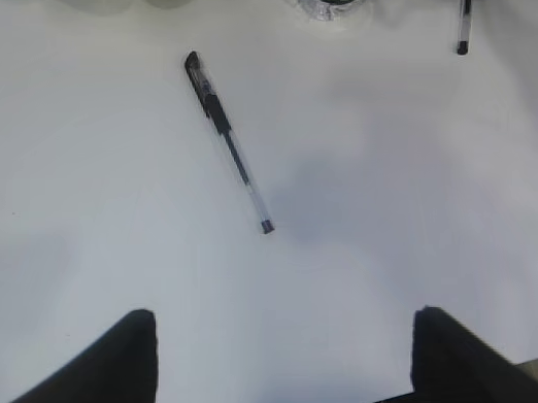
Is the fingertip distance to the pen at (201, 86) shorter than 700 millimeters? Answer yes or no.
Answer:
Yes
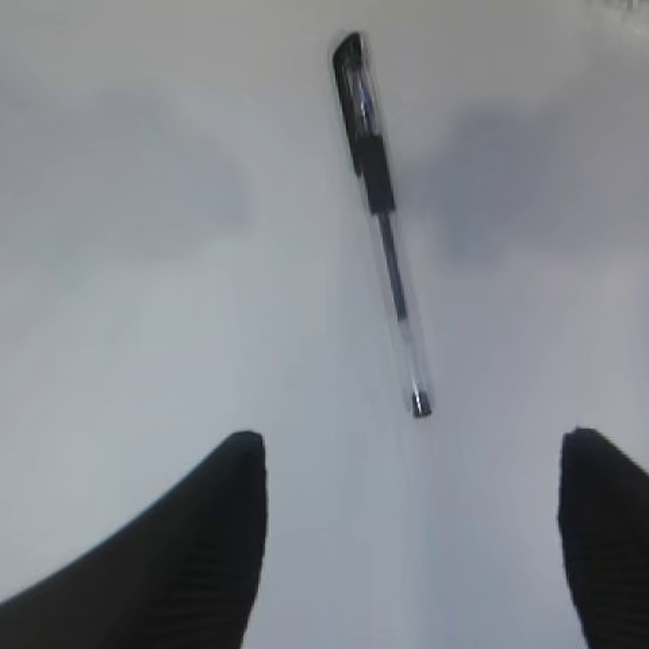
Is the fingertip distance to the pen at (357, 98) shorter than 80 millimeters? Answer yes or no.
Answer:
No
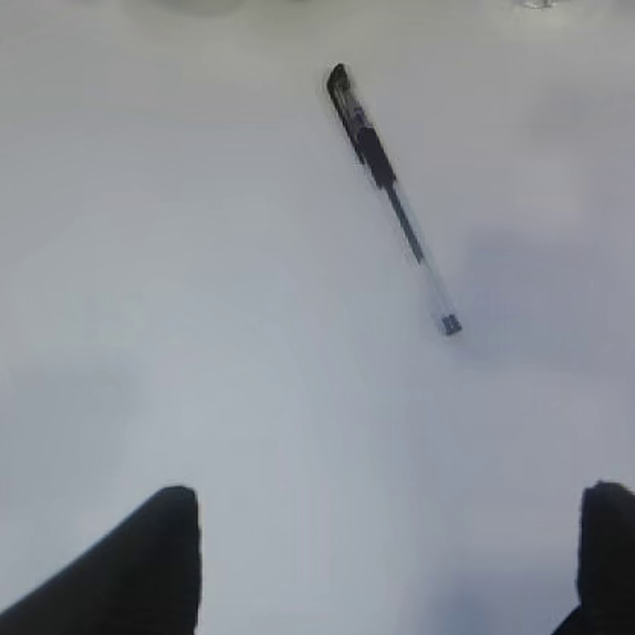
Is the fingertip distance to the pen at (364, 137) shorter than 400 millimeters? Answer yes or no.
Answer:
Yes
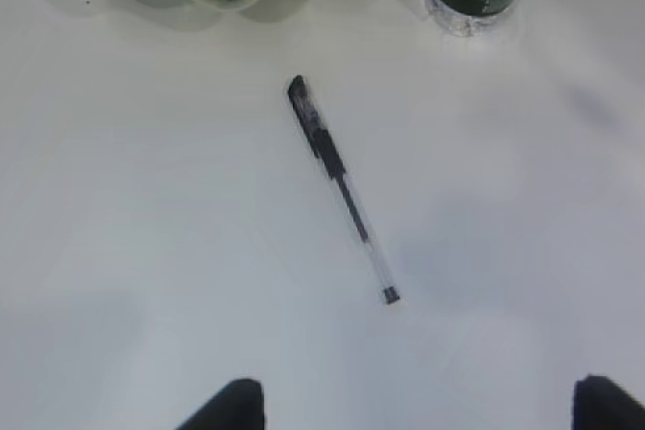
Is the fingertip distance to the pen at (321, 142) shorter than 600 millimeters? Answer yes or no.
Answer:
Yes
